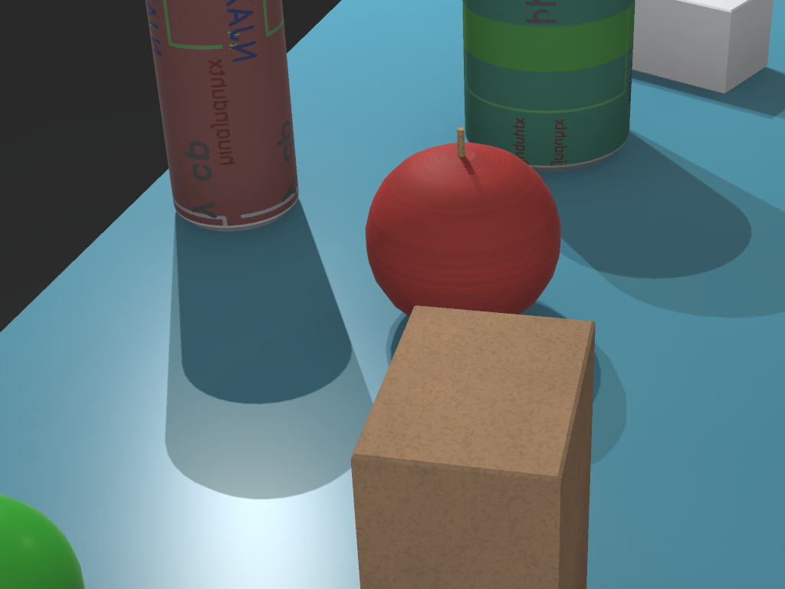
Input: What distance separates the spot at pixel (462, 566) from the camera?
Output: Estimated at 13.0 in.
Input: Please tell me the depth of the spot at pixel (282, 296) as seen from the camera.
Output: Estimated at 21.9 in.
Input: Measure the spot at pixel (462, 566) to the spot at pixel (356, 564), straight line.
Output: That's roughly 4.0 in.
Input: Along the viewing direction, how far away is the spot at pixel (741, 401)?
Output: Roughly 19.2 in from the viewpoint.
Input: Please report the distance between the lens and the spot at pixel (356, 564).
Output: About 16.8 in from the camera.
